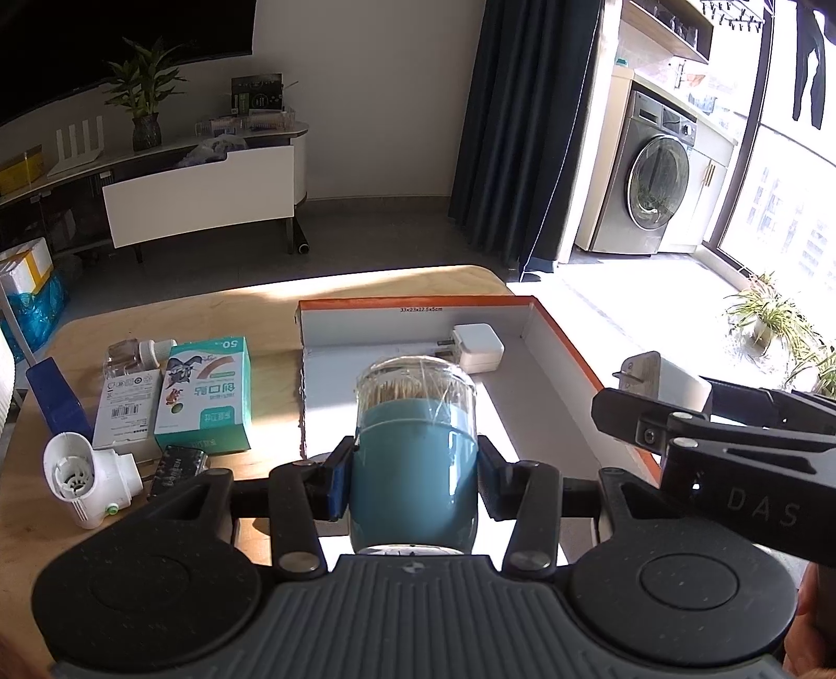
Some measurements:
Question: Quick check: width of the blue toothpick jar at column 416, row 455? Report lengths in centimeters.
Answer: 3.7 centimeters.

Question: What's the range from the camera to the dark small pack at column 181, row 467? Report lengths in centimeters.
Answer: 18.8 centimeters.

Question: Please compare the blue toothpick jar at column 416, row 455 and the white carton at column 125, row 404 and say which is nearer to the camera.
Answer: The blue toothpick jar.

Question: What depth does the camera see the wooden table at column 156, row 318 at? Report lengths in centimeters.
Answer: 30.9 centimeters.

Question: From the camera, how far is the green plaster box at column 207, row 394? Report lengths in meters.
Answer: 0.217 meters.

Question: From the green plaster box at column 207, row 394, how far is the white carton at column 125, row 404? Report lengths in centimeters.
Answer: 6.4 centimeters.

